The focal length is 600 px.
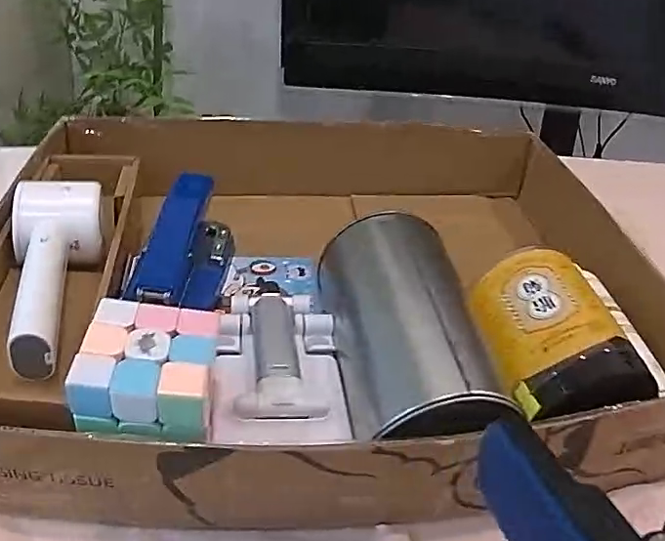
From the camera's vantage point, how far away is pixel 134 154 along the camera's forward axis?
0.515 metres

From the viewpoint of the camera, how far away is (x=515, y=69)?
36.09 inches

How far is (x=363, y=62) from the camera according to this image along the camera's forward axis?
0.901 meters

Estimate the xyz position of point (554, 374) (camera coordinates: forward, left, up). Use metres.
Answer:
(0.278, -0.109, -0.051)

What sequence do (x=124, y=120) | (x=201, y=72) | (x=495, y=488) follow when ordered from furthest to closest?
(x=201, y=72)
(x=124, y=120)
(x=495, y=488)

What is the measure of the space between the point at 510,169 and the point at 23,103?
753mm

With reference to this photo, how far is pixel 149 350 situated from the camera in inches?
9.70

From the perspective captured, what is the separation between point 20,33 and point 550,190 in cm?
81.3

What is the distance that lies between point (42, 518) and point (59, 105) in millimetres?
902

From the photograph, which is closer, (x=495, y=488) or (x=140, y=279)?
(x=495, y=488)

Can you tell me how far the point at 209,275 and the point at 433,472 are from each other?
0.183m

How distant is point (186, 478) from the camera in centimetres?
24.9

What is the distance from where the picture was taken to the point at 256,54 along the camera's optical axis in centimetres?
112.1

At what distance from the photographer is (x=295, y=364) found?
11.89 inches

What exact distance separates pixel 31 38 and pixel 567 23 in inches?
35.08

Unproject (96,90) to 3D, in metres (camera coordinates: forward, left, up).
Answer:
(0.988, 0.419, 0.325)

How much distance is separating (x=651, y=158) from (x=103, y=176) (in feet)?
4.077

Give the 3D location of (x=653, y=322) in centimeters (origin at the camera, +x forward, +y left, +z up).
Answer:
(36.6, -22.0, -3.8)

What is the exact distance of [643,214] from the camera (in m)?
0.621

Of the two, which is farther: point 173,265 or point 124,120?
point 124,120

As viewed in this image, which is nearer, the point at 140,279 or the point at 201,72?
the point at 140,279

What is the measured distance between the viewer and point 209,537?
0.271m

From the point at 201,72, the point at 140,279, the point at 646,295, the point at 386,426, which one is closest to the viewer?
the point at 386,426
